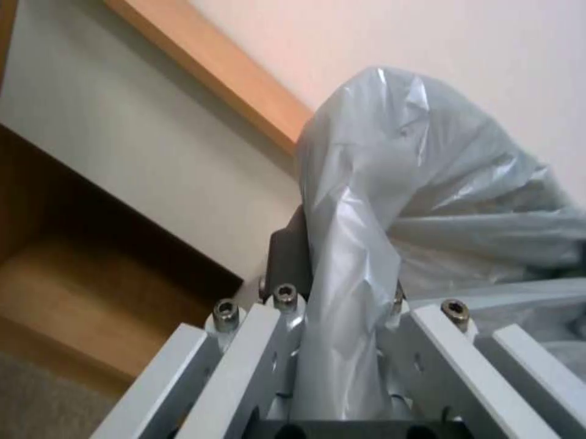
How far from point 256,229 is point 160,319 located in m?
0.302

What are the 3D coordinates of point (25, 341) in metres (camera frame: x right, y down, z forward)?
(-0.394, 0.134, 0.432)

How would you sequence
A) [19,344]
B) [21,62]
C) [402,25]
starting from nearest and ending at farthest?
[21,62] → [19,344] → [402,25]

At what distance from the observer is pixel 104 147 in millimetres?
326

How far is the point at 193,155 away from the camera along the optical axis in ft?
1.103

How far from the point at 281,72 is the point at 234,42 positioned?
0.107 metres

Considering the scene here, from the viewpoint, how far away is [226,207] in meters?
0.362

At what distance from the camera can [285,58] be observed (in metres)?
0.623

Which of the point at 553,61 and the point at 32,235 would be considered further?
the point at 553,61

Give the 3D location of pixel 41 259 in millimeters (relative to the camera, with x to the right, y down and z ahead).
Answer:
(-422, 50, 492)

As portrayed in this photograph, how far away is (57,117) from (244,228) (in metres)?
0.218

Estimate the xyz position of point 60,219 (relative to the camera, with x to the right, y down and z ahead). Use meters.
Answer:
(-0.444, -0.001, 0.560)

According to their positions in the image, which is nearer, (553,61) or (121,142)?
(121,142)

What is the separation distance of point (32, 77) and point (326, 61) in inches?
19.34

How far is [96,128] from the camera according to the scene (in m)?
0.318

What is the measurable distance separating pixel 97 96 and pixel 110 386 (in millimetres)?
351

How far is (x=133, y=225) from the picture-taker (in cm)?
66.4

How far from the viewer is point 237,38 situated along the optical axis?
23.76 inches

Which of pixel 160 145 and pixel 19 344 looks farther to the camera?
pixel 19 344

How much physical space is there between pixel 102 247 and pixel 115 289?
0.083 metres

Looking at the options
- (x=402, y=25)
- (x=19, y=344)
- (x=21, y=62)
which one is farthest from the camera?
(x=402, y=25)

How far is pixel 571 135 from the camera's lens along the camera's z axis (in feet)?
2.335

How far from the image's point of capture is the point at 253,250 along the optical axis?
1.267 ft
